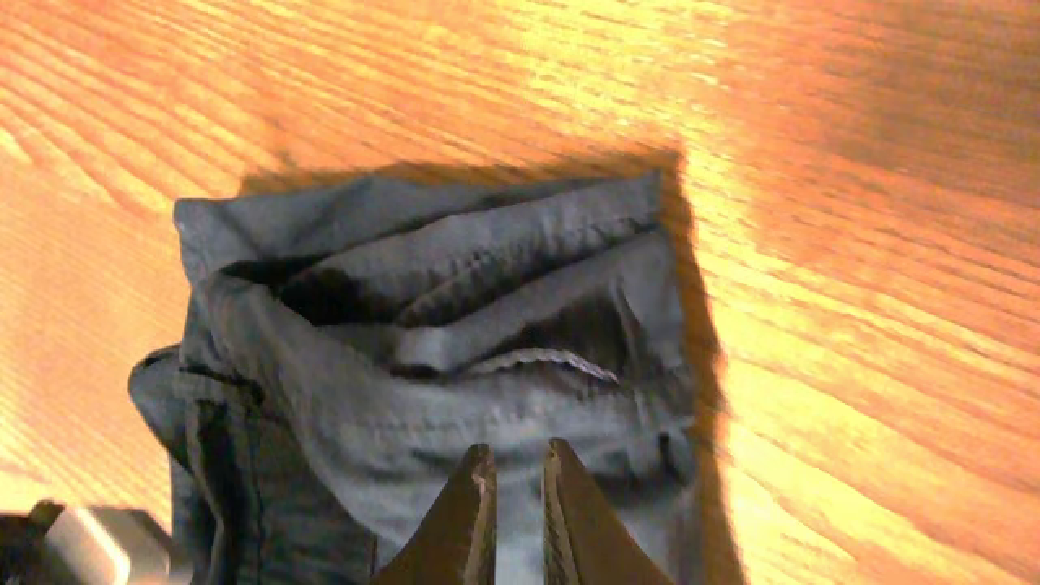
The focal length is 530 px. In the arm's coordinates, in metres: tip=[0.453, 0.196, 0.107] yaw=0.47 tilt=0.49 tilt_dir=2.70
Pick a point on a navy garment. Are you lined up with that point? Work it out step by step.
Navy garment: at (428, 319)
Going straight down, the gripper lands at: (599, 379)
Error right in the image: about -0.068 m
Error up in the image: about 0.018 m
Image right, in the arm's axes = (cos(yaw), sin(yaw)) = (cos(0.47), sin(0.47)) = (0.892, 0.453)
Image up, in the arm's axes = (-sin(yaw), cos(yaw)) = (-0.453, 0.892)
Move = error right * image right + error up * image up = -0.068 * (0.892, 0.453) + 0.018 * (-0.453, 0.892) = (-0.069, -0.015) m
Target = tip + move = (0.453, 0.196) + (-0.069, -0.015) = (0.384, 0.181) m
Length of the move = sqrt((-0.069)^2 + (-0.015)^2) = 0.071 m
Lined up (within 0.02 m)? 0.071 >= 0.02, so no
